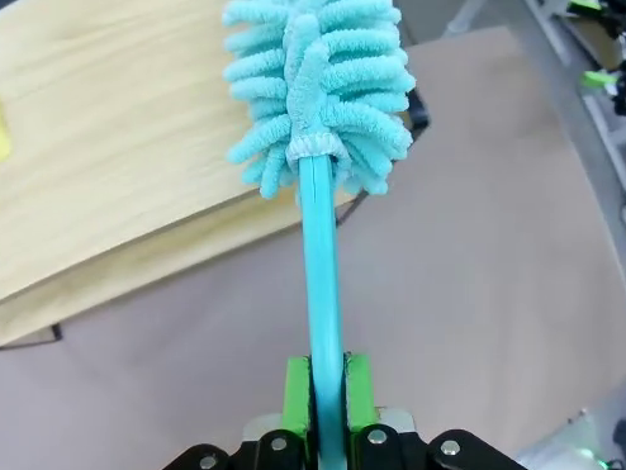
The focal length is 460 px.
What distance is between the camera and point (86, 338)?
539mm

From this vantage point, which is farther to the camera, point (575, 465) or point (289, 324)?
point (575, 465)

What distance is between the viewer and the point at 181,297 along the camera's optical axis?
0.559 metres

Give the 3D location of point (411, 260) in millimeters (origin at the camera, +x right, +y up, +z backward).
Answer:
(128, -33, -592)

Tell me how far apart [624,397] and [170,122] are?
2043 mm

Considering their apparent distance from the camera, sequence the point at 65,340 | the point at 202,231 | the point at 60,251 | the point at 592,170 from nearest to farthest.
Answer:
the point at 60,251
the point at 202,231
the point at 65,340
the point at 592,170

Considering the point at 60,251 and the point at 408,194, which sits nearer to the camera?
the point at 60,251

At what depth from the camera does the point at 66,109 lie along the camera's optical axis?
23.6 centimetres

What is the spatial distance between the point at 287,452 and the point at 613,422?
2.021m

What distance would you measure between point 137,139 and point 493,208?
51.4 centimetres

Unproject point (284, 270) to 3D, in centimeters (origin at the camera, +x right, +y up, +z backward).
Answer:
(-3.6, -4.4, -57.5)

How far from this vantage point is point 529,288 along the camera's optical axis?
0.602 m

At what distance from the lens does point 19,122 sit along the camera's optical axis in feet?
0.763

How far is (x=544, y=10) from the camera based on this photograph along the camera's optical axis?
1.701 m

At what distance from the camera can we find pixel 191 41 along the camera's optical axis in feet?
0.814

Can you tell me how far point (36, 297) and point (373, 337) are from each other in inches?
15.67

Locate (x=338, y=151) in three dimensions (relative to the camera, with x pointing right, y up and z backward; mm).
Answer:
(8, 24, -132)

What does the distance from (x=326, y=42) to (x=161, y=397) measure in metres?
0.524

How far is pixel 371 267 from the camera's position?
0.585 metres

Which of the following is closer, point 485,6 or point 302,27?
point 302,27

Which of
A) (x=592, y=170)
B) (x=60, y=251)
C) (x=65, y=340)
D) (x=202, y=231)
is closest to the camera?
(x=60, y=251)

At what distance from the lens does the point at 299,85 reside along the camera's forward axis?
0.416ft

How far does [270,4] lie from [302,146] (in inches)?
1.99
